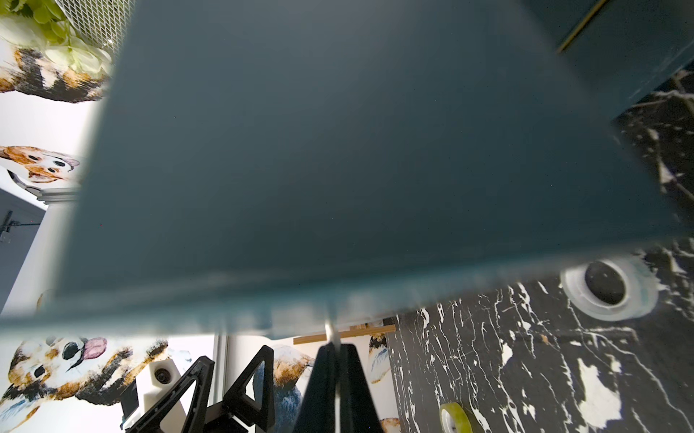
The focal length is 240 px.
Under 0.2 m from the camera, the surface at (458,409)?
yes
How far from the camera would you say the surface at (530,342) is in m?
0.212
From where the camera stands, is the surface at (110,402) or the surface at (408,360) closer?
surface at (408,360)
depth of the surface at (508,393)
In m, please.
0.238
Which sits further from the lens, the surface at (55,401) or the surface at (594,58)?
surface at (55,401)
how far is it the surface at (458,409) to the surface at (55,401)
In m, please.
0.918
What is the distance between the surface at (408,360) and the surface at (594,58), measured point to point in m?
0.486
